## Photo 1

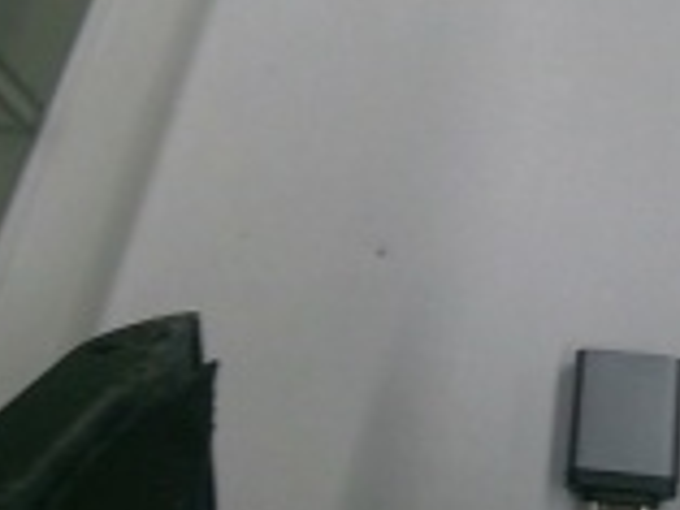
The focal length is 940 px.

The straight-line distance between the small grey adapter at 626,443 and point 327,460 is 41 mm.
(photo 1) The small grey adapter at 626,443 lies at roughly 116 mm from the camera.
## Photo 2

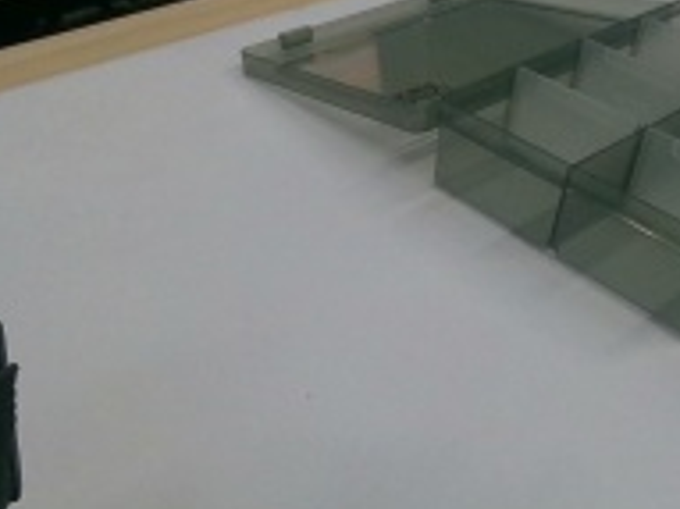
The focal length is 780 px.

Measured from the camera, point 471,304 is 284 mm away.
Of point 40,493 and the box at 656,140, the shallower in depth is point 40,493.
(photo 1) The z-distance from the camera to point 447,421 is 129 mm.
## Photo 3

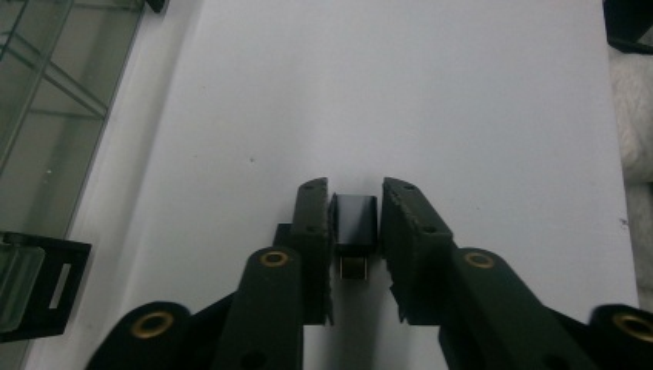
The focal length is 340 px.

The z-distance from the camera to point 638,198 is 196 mm.
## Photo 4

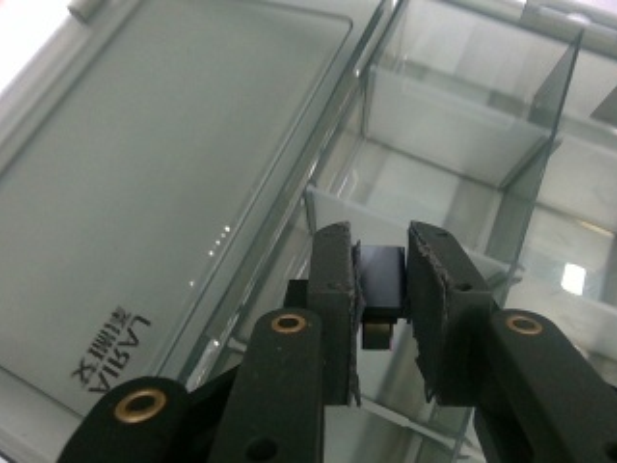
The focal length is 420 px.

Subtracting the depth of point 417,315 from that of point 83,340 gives 69 mm.
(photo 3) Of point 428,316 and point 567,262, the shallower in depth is point 428,316.
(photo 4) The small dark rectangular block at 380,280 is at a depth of 90 mm.
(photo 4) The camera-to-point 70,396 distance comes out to 148 mm.
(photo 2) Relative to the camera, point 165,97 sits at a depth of 394 mm.
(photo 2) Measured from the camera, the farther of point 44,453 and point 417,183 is point 417,183.
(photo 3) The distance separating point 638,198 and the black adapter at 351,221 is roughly 204 mm.
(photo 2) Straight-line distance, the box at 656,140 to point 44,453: 245 mm.
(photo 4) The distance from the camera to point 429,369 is 80 mm.
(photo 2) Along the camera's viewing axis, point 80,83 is 402 mm out.
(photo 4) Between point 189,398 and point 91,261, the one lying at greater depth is point 91,261.
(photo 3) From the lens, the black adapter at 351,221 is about 95 mm away.
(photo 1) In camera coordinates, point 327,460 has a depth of 131 mm.
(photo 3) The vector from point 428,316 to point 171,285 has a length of 82 mm.
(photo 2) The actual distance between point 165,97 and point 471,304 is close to 201 mm.
